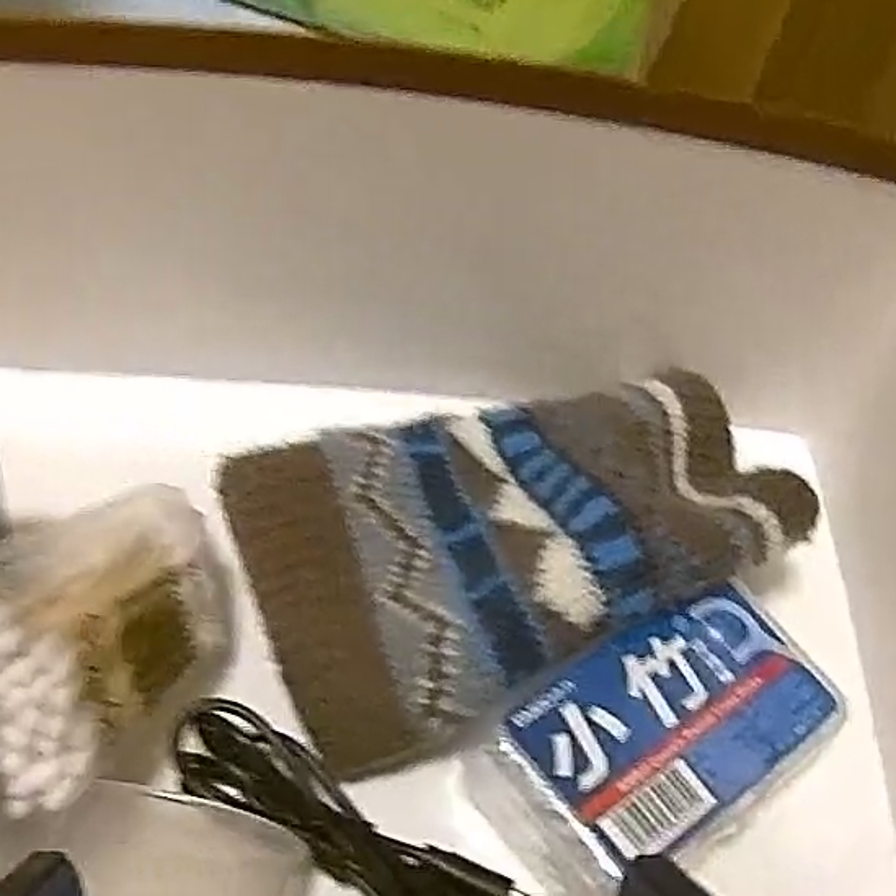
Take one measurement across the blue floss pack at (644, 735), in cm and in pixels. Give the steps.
Physical span ≈ 5.0 cm
Edges: (585, 662), (722, 832)
Span in the image = √((722 - 585)² + (832 - 662)²) = 218 px
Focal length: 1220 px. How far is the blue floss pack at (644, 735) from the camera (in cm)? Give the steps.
Depth = focal length · physical span / span in the image = 1220 · 5.0 / 218 = 28.0 cm
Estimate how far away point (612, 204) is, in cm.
29.0
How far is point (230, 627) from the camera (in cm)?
30.3
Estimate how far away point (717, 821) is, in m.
0.261
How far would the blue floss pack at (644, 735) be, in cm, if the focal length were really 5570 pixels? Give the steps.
Depth = focal length · physical span / span in the image = 5570 · 5.0 / 218 = 127.8 cm
